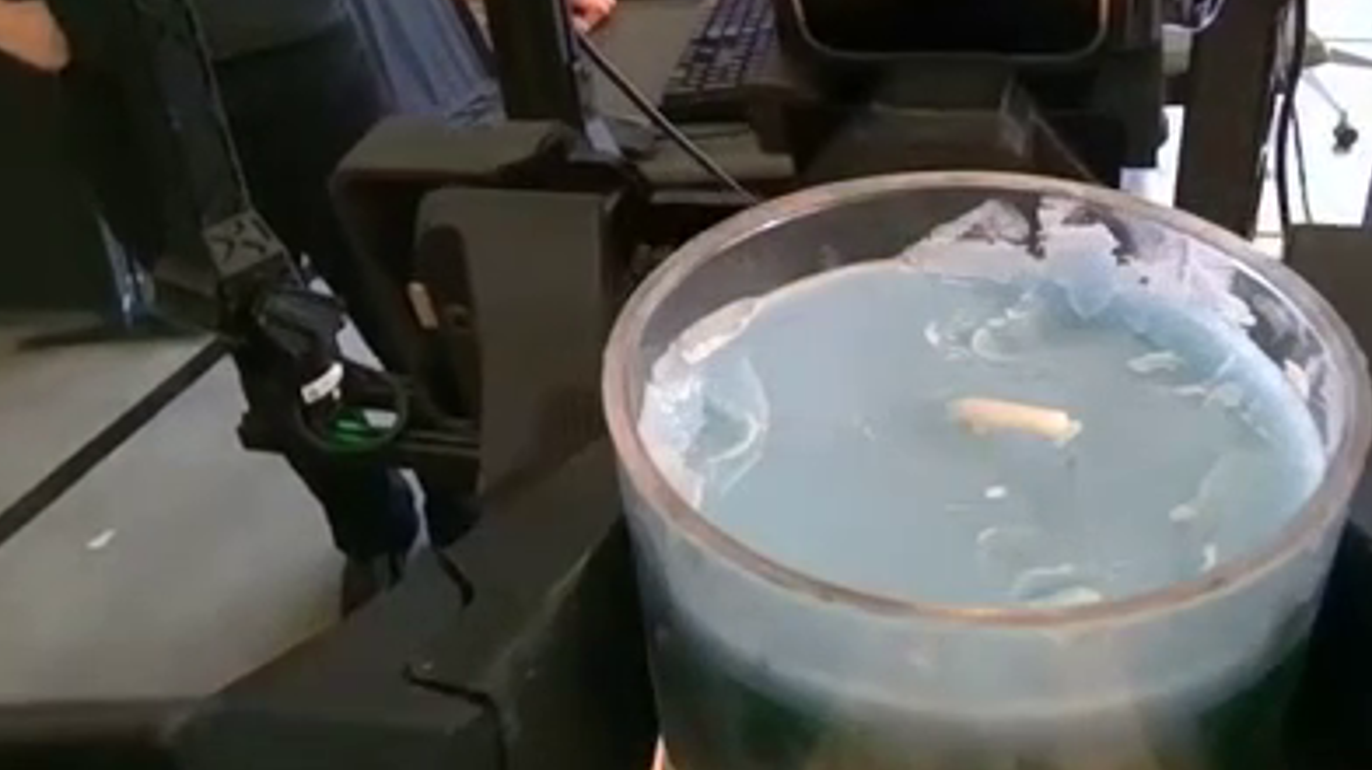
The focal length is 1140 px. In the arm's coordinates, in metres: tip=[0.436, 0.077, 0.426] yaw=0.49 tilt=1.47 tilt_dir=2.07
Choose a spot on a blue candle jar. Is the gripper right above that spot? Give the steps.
Blue candle jar: at (992, 404)
Where the gripper would land: (963, 452)
Gap right in the picture ~ 0.000 m
Gap up in the picture ~ -0.021 m (as if seen from straight overhead; perspective puts the point's pixel above the landing spot)
Picture right, in the arm's axes = (cos(yaw), sin(yaw)) = (cos(0.49), sin(0.49)) = (0.882, 0.471)
Picture up, in the arm's axes = (-sin(yaw), cos(yaw)) = (-0.471, 0.882)
Move = gap right * picture right + gap up * picture up = 0.000 * (0.882, 0.471) + (-0.021) * (-0.471, 0.882) = (0.010, -0.019) m
New position = tip + move = (0.436, 0.077) + (0.010, -0.019) = (0.446, 0.058) m
Distance to move = sqrt(0.010**2 + (-0.019)**2) = 0.021 m
Lined up (within 0.02 m)? 0.021 >= 0.02, so no
